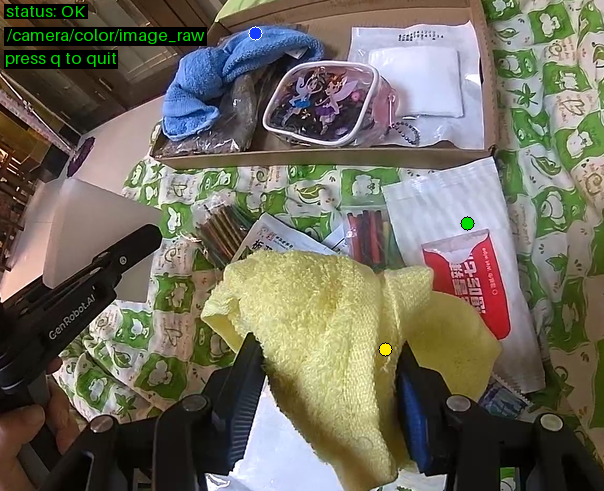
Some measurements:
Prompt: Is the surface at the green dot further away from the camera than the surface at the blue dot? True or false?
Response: False

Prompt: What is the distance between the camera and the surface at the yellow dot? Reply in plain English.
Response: About 3.7 inches from the camera.

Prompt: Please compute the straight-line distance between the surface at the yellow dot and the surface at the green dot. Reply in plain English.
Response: 4.3 inches or so.

